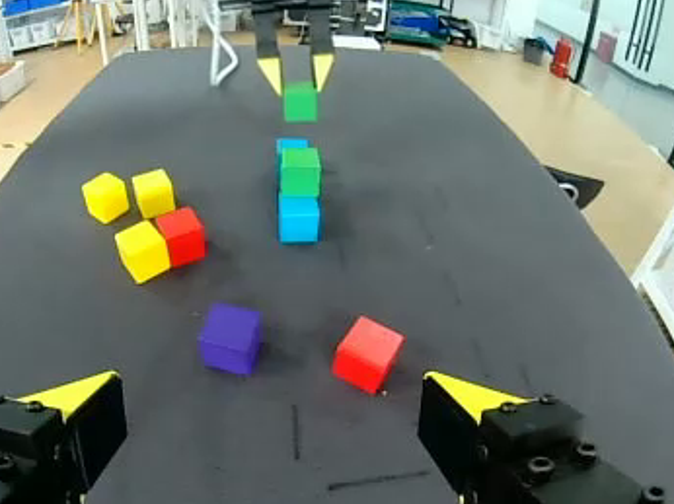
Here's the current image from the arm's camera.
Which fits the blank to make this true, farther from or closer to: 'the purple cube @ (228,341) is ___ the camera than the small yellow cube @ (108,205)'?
closer to
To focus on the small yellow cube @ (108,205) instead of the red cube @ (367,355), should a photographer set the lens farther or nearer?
farther
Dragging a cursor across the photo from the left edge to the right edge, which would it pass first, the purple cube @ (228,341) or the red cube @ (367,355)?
the purple cube
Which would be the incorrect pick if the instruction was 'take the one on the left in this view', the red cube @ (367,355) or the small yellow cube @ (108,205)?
the red cube
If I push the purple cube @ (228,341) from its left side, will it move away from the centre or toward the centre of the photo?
toward the centre
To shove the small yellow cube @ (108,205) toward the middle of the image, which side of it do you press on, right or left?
left
